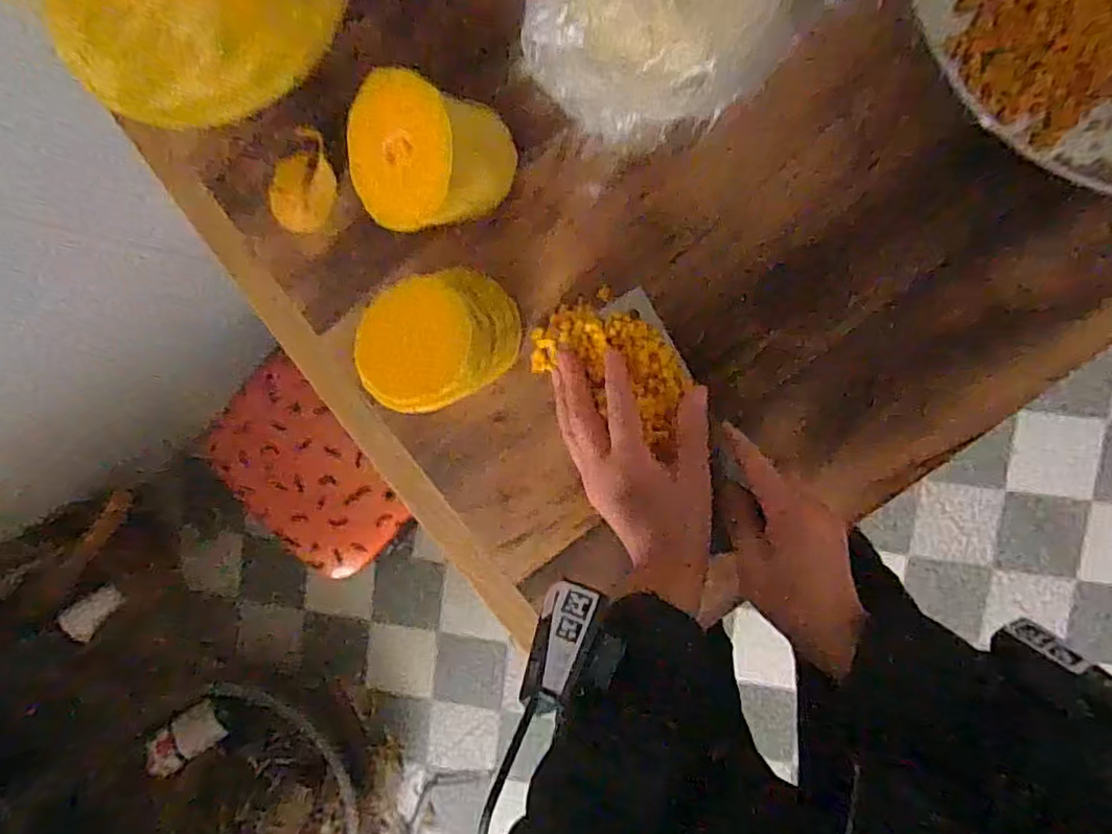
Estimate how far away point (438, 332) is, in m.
0.436
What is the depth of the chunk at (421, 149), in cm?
43.5
